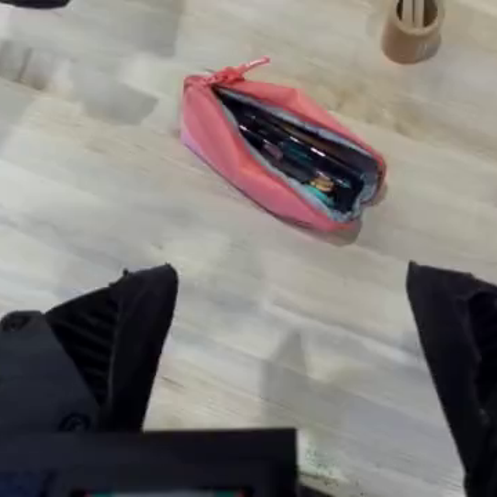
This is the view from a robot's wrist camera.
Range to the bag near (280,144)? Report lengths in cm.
52
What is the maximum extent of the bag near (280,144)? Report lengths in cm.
21
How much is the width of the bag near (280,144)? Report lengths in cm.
12
